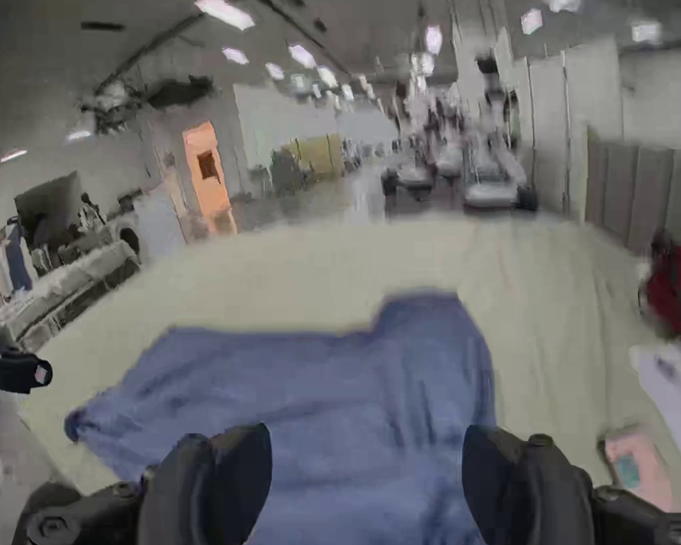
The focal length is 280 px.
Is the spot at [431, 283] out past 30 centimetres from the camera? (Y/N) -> Y
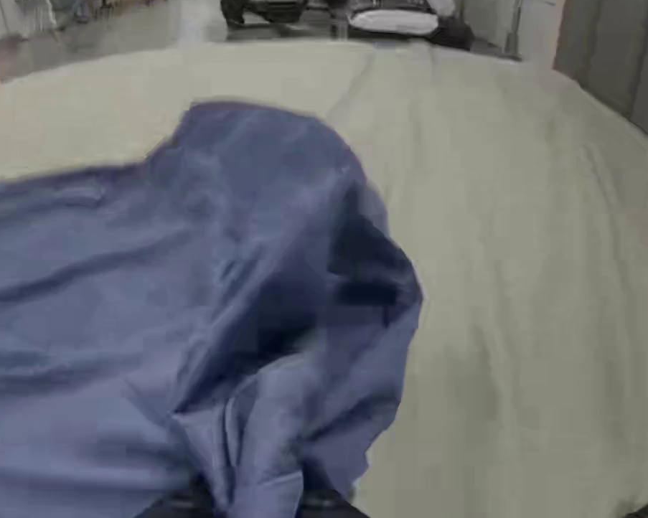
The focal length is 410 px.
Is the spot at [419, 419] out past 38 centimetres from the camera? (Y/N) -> N
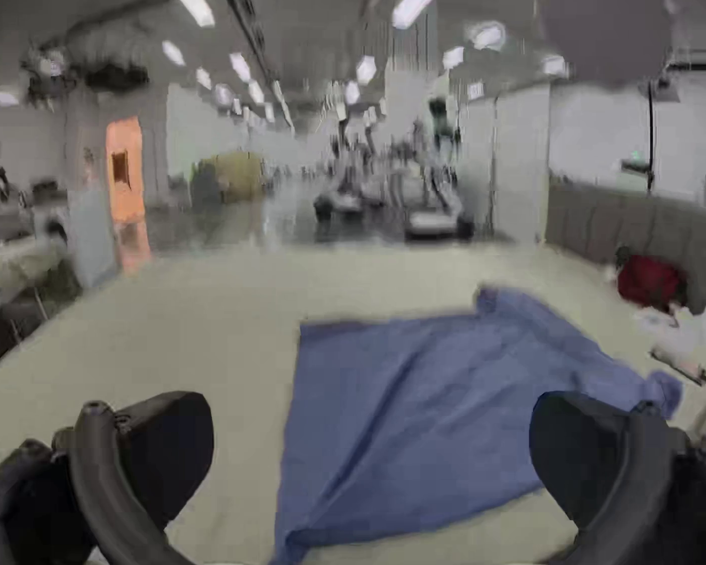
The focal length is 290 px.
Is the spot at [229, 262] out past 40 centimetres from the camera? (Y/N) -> Y
